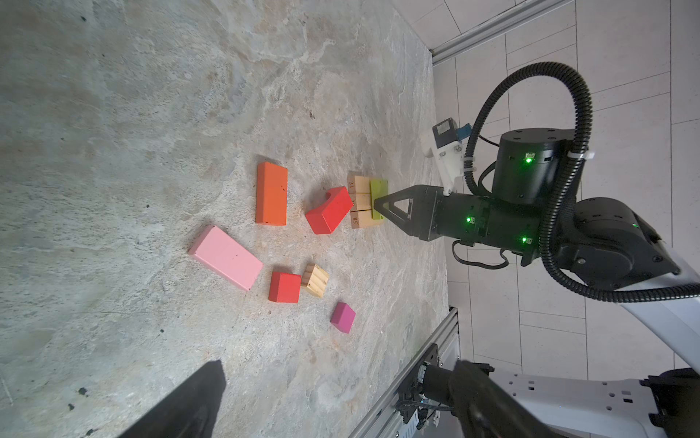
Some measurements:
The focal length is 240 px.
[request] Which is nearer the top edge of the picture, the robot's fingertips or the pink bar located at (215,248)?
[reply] the pink bar located at (215,248)
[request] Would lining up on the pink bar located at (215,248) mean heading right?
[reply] no
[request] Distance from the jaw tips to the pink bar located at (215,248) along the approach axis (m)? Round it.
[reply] 0.12 m
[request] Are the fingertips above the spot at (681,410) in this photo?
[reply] yes
